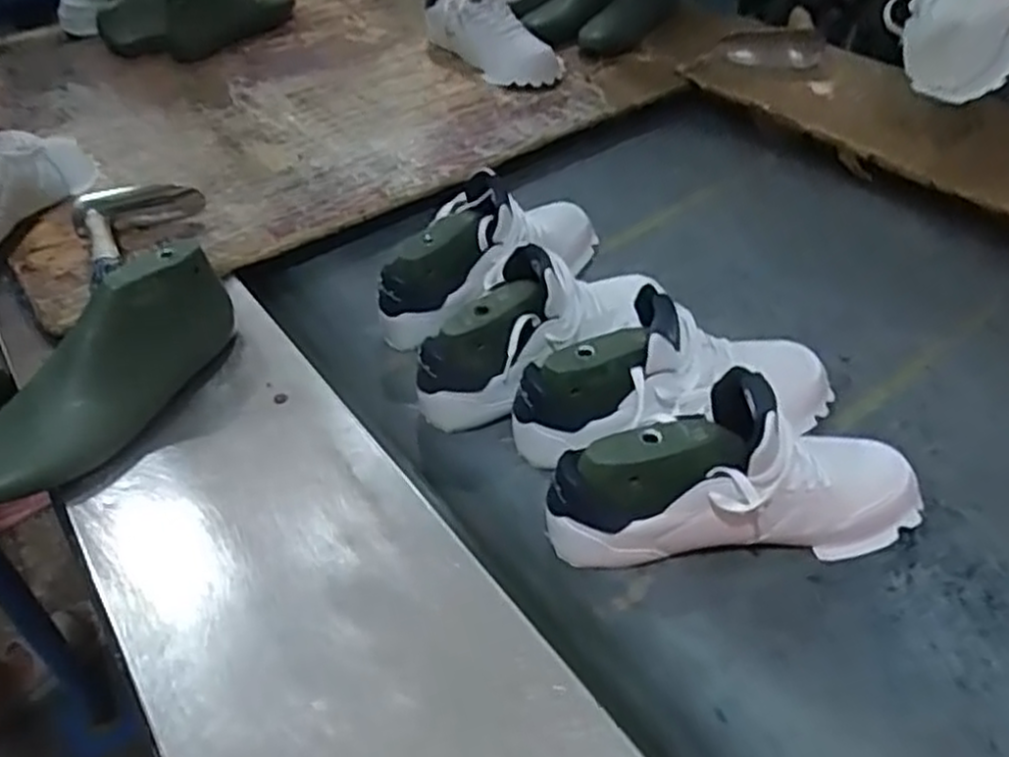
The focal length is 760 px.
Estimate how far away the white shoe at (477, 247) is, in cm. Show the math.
Edges: (377, 308), (586, 212)
True size across the line of sight: about 23.9 cm
Size in the image = sqrt((586 - 377)^2 + (308 - 212)^2) = 230 px
Distance from the camera = focal length * true size / size in the image = 760 * 23.9 / 230 = 79.0 cm
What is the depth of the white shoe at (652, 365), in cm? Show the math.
Edges: (510, 415), (826, 371)
True size across the line of sight: about 26.9 cm
Size in the image = sqrt((826 - 510)^2 + (415 - 371)^2) = 319 px
Distance from the camera = focal length * true size / size in the image = 760 * 26.9 / 319 = 64.1 cm
